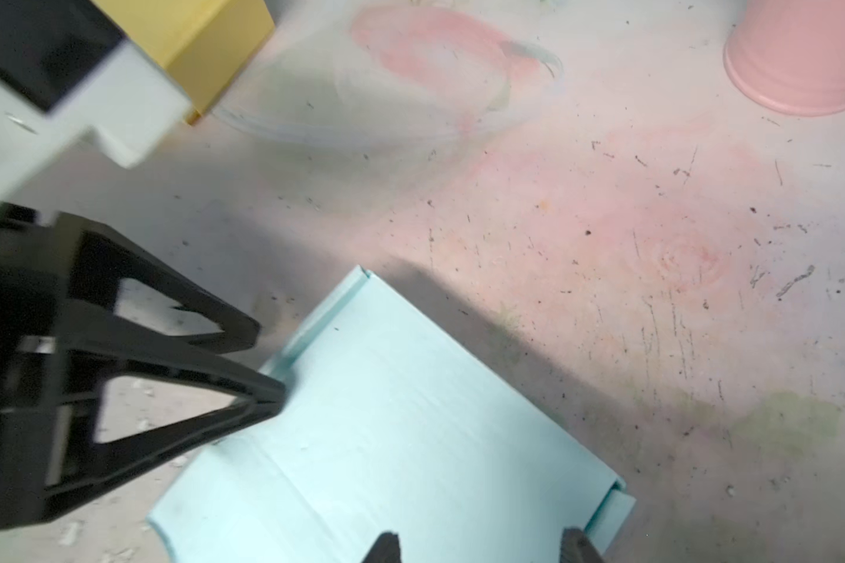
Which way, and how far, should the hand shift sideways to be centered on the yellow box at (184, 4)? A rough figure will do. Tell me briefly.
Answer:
Approximately 0.21m to the left.
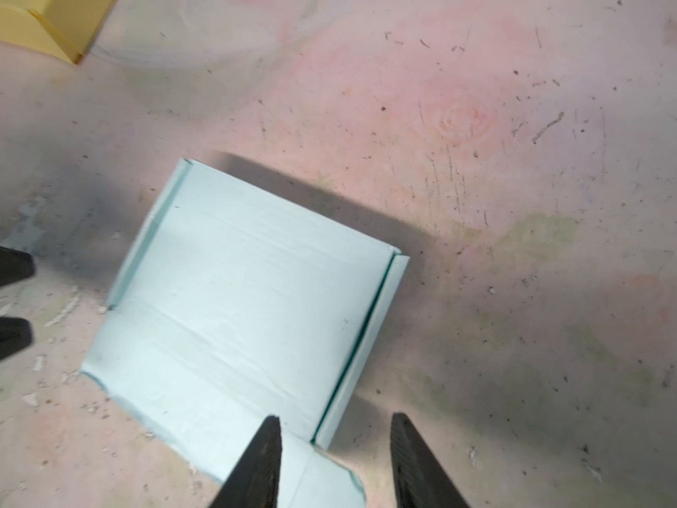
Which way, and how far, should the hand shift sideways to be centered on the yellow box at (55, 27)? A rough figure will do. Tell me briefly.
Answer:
Approximately 0.25m to the left.
